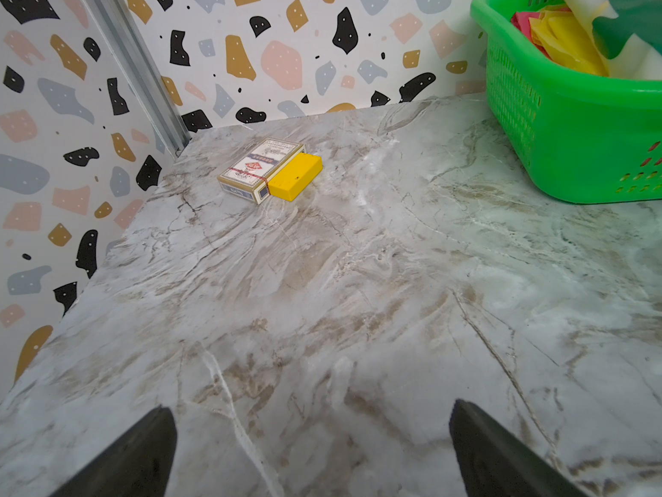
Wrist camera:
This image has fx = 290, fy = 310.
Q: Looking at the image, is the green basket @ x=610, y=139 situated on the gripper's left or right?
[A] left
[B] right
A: B
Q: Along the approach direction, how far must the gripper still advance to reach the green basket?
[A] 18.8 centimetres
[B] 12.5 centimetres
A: B
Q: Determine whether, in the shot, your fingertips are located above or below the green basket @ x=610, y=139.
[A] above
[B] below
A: B
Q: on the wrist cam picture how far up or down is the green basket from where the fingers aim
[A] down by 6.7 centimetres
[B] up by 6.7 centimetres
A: B
